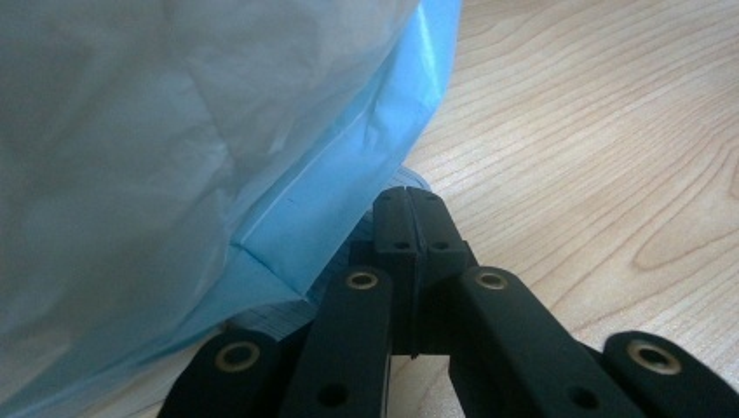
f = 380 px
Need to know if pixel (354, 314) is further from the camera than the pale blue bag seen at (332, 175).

No

